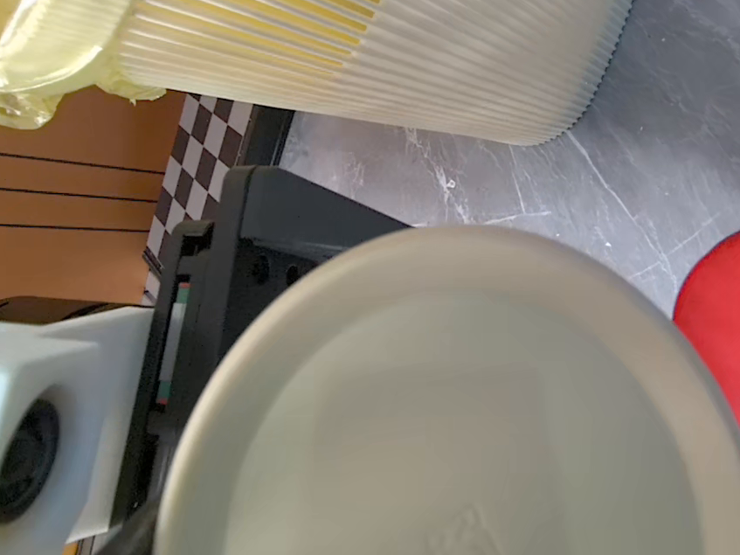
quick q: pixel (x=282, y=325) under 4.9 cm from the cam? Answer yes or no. no
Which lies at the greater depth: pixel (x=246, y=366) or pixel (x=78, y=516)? pixel (x=78, y=516)
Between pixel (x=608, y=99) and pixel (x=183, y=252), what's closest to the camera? pixel (x=183, y=252)
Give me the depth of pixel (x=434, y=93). 27.1 cm
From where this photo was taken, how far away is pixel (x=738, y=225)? 29.5 cm
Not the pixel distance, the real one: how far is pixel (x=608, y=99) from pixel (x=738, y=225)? 10.9 cm
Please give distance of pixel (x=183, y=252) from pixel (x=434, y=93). 14.2 cm
